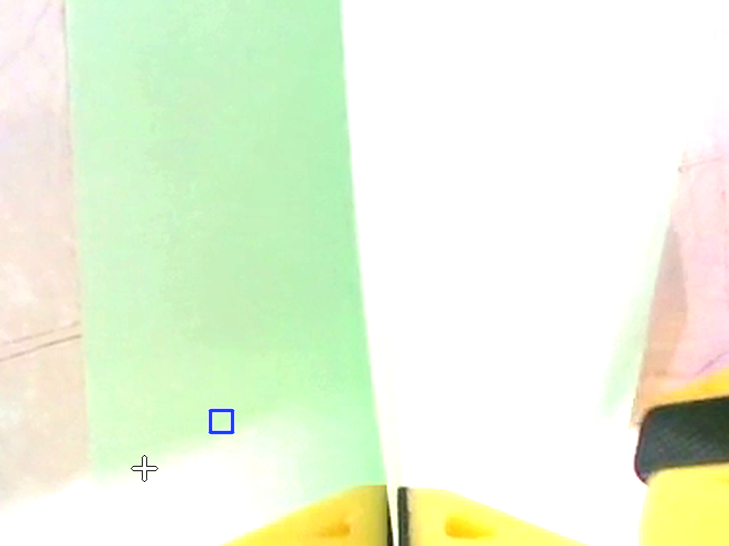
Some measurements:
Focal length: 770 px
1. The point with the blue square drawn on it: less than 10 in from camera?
yes
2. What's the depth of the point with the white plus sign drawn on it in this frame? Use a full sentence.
From the lens, the point with the white plus sign drawn on it is about 4 in away.
